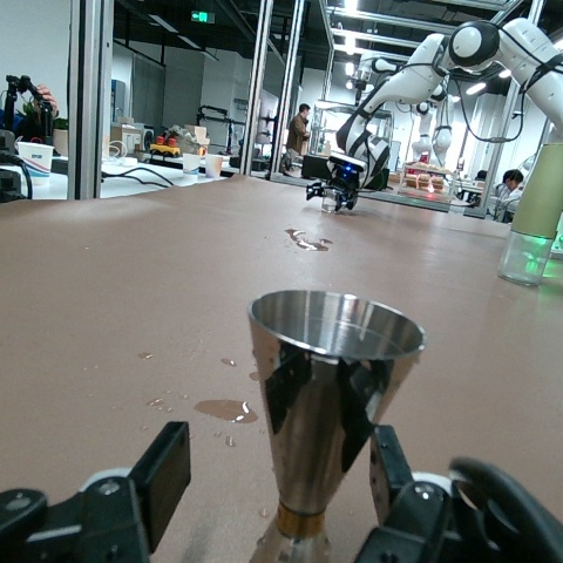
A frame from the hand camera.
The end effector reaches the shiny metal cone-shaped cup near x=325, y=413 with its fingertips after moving 0.01 m right, 0.04 m up and 0.05 m back.
